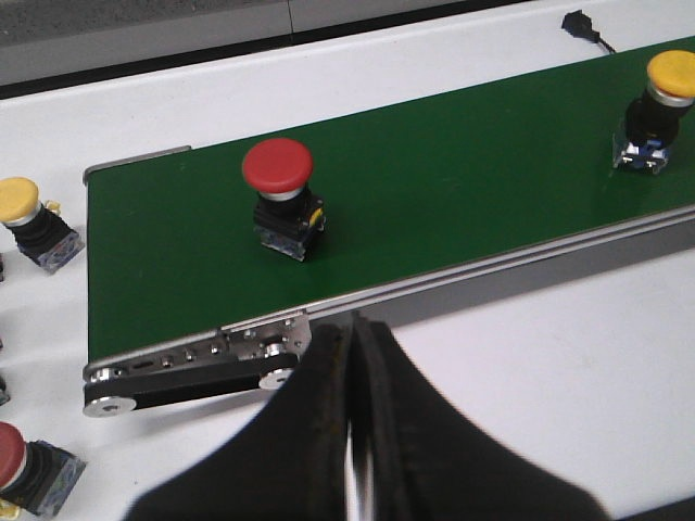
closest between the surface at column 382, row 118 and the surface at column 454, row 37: surface at column 382, row 118
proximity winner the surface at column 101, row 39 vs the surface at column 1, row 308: surface at column 1, row 308
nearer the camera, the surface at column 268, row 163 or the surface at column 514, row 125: surface at column 268, row 163
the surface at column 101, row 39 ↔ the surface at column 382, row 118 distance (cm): 29.9
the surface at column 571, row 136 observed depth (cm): 38.5
